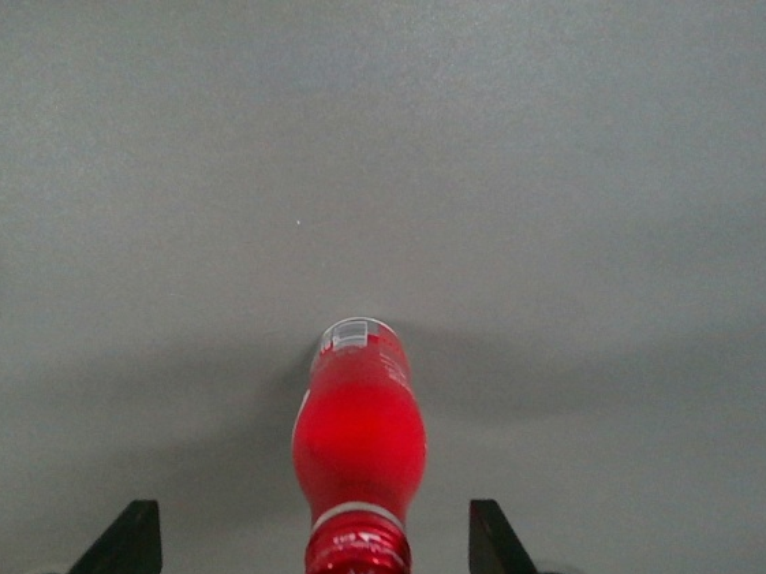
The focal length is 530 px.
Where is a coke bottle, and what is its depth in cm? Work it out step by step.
Position in the image: (358, 431)
Opposite edges: (298, 479), (421, 479)
Size in pixels = 421 - 298 = 123 px
Real size ≈ 4.0 cm
Distance = focal length * real size / size in pixels = 530 * 4.0 / 123 = 17.2 cm
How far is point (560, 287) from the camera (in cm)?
28.7
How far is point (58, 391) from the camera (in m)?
0.301
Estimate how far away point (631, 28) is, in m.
0.254
